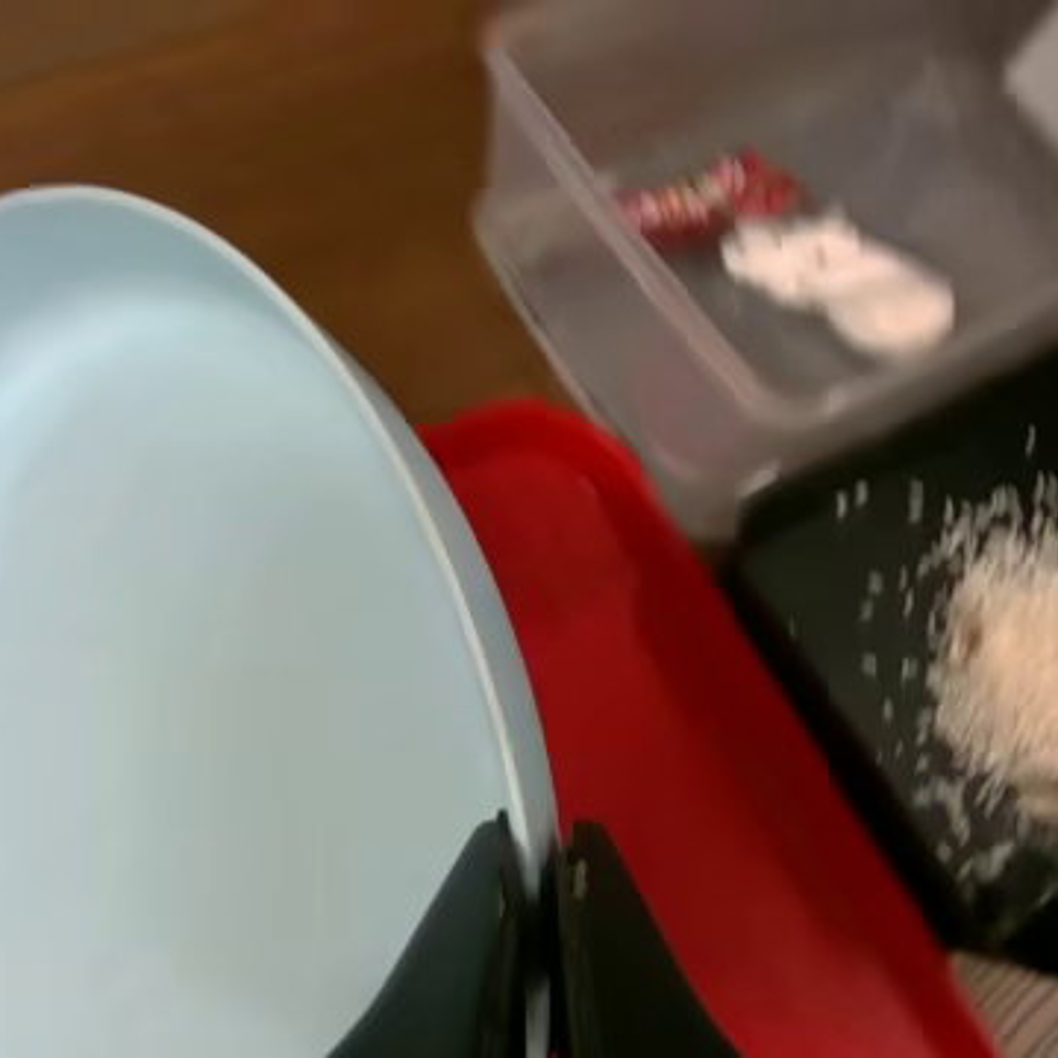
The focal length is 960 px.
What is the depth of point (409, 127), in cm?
43.8
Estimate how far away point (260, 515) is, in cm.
14.0
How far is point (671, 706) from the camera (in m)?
0.345
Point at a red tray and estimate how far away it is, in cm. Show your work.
Position in the image: (680, 747)
Edges: (585, 818), (782, 696)
Span in pixels = sqrt((782 - 585)^2 + (818 - 696)^2) = 232 px
Physical span: about 8.1 cm
Distance from the camera = focal length * physical span / span in pixels = 960 * 8.1 / 232 = 33.5 cm
